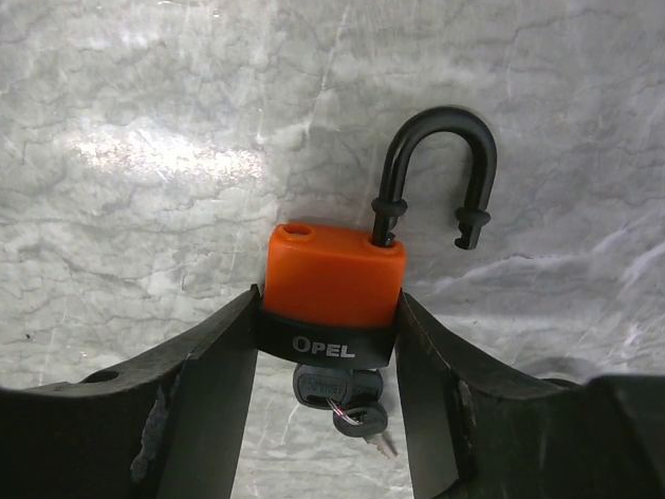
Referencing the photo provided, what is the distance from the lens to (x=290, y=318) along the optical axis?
133 mm

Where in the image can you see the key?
(335, 390)

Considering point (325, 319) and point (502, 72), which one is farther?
point (325, 319)

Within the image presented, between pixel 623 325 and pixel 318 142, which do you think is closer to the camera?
pixel 318 142

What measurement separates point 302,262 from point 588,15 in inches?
3.87

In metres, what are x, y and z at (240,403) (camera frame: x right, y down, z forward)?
(-0.025, 0.042, 0.113)

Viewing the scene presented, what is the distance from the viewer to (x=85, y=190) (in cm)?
13.8

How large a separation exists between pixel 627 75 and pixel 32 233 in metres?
0.194

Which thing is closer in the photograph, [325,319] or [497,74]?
[497,74]

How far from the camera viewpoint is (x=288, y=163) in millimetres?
127

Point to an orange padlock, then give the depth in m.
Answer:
[333, 277], 0.126 m

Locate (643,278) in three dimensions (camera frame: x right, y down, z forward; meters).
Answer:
(0.105, 0.010, 0.137)

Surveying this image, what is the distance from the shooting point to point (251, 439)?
202 mm

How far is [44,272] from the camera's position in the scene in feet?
0.519

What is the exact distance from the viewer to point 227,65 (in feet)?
0.373

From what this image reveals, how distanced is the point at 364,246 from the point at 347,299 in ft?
0.056

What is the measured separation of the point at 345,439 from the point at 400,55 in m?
0.167

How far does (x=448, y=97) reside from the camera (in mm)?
113

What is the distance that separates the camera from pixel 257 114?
0.394ft
